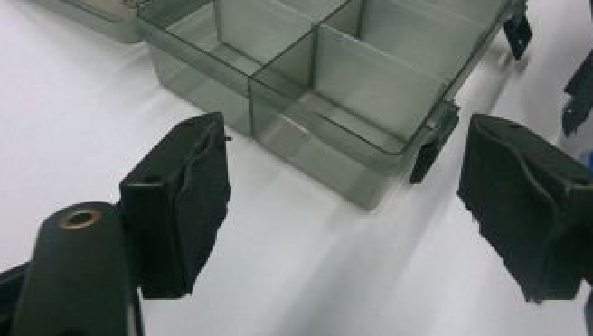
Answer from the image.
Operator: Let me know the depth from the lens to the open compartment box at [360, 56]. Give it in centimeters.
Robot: 17.2 centimeters.
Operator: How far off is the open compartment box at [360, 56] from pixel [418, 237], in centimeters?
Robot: It comes to 8.2 centimeters.
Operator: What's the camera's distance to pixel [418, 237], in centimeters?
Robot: 16.2 centimeters from the camera.
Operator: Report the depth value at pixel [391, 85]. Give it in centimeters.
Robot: Maybe 17.3 centimeters.
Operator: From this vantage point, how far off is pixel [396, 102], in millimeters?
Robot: It's 178 millimeters away.
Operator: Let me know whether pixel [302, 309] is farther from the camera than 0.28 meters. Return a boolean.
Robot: false
